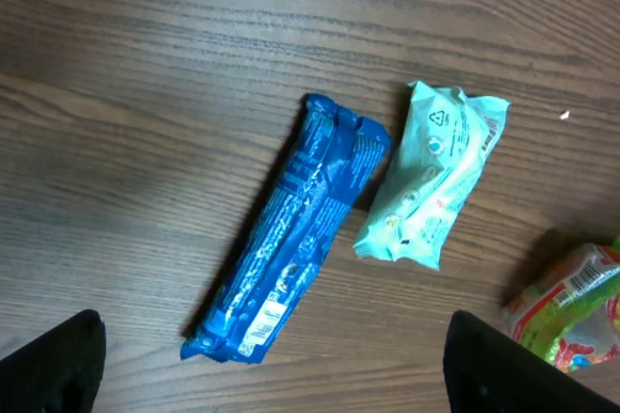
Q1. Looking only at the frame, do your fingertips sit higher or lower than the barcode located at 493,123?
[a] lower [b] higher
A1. [a] lower

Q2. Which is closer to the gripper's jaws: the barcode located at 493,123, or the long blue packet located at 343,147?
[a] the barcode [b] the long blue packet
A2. [b] the long blue packet

